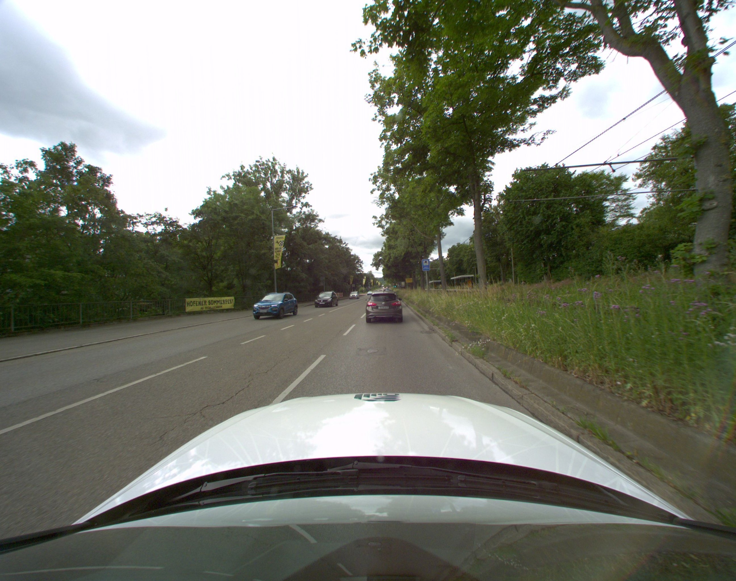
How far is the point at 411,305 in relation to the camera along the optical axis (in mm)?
22617

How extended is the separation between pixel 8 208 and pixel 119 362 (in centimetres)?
1253

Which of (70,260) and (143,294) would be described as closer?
(70,260)

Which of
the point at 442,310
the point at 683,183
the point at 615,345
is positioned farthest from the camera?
the point at 442,310

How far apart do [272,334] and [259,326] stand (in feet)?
9.14

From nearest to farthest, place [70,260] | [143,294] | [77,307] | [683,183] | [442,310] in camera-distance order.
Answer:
[683,183]
[442,310]
[70,260]
[77,307]
[143,294]

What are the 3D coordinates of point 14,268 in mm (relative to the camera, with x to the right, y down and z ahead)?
(-15083, -839, 11595)

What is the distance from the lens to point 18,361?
21.0ft

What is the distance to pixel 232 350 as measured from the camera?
7.30 metres

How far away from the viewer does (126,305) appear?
17777mm

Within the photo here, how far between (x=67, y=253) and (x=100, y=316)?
4.09 m

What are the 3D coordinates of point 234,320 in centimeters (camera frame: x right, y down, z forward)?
(-747, 172, 1486)

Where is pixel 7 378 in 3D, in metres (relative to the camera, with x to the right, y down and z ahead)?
(-6.76, 1.63, 5.09)

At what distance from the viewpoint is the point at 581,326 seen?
3.59m

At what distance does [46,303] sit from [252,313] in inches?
380

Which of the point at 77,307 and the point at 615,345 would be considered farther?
the point at 77,307

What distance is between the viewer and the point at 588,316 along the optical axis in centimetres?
339

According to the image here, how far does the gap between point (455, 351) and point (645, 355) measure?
13.5 feet

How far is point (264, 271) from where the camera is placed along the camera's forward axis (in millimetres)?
25345

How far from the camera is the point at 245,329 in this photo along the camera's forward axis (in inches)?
461

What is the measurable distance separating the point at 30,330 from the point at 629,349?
62.1 feet

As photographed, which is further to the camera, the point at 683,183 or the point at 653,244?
the point at 653,244

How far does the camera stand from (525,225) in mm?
28152
